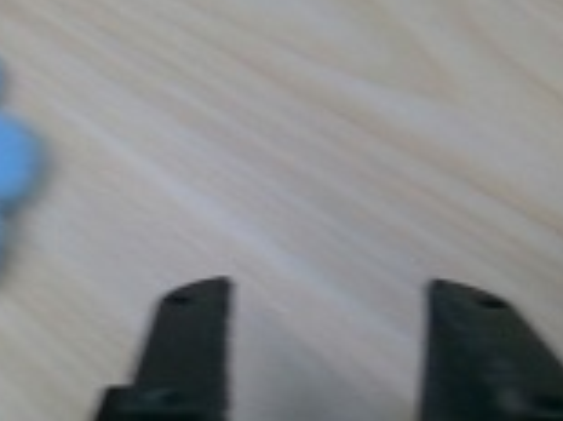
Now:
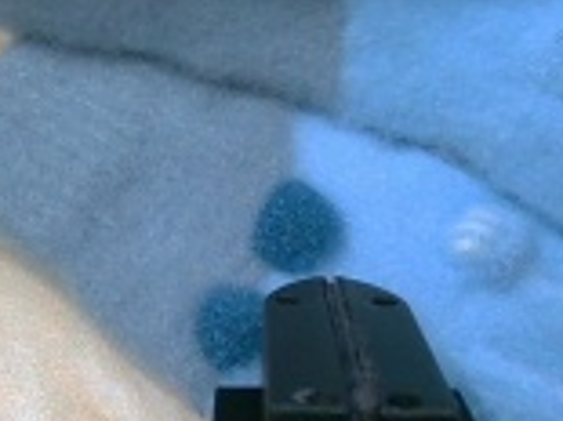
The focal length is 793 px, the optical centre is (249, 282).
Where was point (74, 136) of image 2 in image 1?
out of view
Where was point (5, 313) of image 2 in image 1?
out of view
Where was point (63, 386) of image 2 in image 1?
out of view
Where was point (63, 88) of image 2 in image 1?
out of view
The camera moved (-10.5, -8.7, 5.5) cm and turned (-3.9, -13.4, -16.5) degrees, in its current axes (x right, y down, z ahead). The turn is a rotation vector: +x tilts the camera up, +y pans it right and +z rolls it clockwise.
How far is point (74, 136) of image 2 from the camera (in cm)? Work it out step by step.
Match in image 1: out of view, so can't triangulate
Depth ≈ 12.2 cm
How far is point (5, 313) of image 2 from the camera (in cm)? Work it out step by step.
Match in image 1: out of view, so can't triangulate
Depth ≈ 13.1 cm
